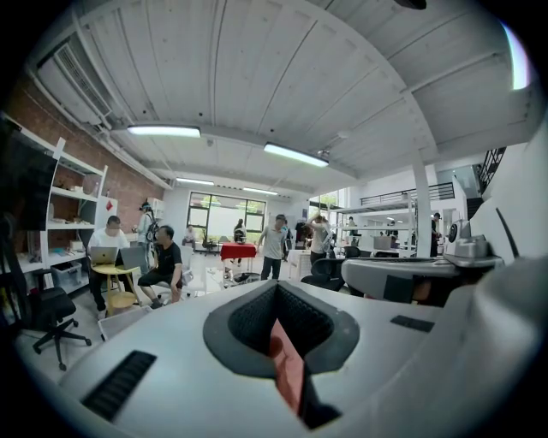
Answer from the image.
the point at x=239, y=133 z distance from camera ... 204cm
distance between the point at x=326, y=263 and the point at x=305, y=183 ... 415cm
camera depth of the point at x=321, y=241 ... 244cm
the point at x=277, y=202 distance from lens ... 566cm
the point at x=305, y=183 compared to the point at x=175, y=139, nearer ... the point at x=175, y=139
